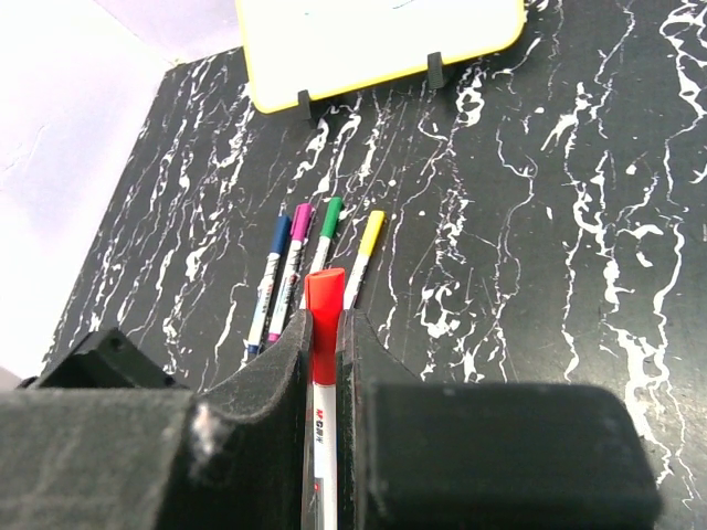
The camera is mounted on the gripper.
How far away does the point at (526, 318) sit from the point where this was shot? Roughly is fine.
0.30 m.

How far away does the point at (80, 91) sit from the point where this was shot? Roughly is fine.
0.66 m.

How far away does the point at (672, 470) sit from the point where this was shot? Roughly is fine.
0.23 m.

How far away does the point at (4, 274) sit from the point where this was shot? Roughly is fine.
0.59 m.

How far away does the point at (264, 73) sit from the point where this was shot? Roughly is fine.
0.49 m.

